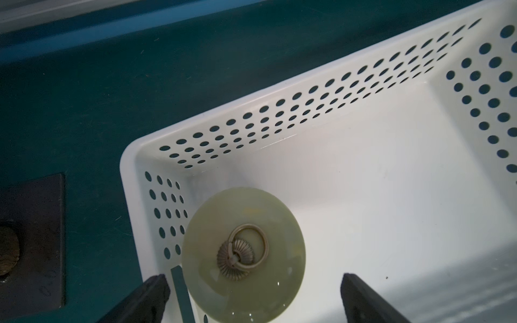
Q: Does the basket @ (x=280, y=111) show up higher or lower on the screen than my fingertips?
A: In the photo, the basket @ (x=280, y=111) appears higher than the fingertips.
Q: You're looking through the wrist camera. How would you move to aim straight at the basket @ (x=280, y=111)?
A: The move is 2.2 centimeters right and 6.2 centimeters up.
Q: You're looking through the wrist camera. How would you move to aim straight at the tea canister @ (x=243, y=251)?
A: The move is 0.6 centimeters left and 0.6 centimeters up.
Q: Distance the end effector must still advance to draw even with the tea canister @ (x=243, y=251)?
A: Roughly 1.0 centimeters ahead of the tips.
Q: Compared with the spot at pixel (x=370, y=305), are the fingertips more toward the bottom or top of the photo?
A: The fingertips are closer to the top edge than the spot at pixel (x=370, y=305).
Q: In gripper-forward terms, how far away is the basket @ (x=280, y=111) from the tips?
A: About 10.5 centimeters, forward only.
